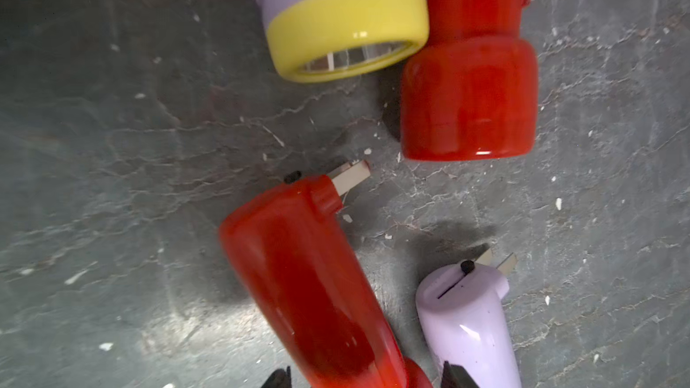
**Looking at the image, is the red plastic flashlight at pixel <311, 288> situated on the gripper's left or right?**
Left.

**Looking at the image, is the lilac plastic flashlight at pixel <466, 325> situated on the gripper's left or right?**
Right.

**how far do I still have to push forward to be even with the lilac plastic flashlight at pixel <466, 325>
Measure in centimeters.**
Approx. 2.5 centimeters.

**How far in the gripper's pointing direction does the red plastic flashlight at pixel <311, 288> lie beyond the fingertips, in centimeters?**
Approx. 0.6 centimeters.

